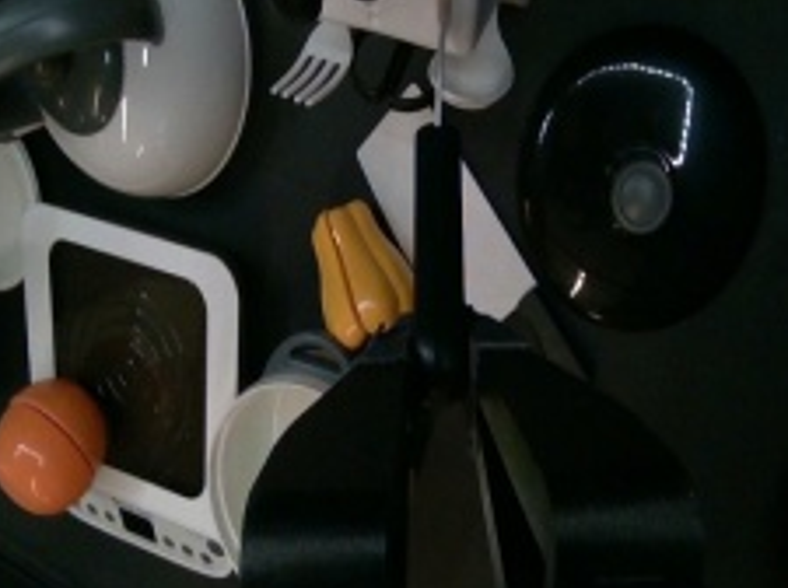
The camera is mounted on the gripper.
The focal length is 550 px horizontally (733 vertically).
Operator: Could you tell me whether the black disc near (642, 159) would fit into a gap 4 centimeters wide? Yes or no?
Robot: no
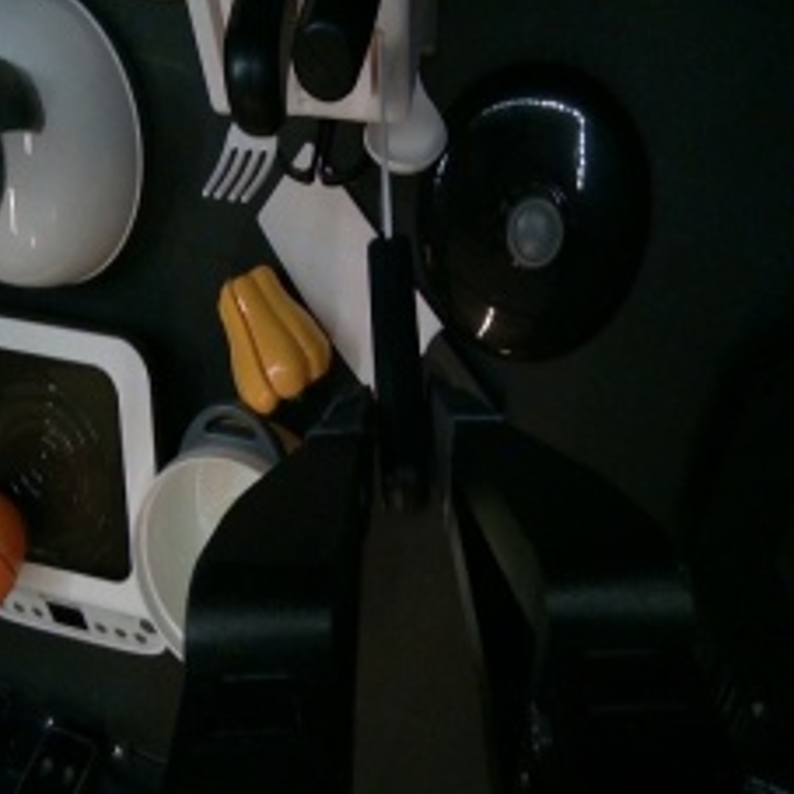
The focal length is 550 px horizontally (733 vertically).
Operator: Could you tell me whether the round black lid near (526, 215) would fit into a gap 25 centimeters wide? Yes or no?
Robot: yes
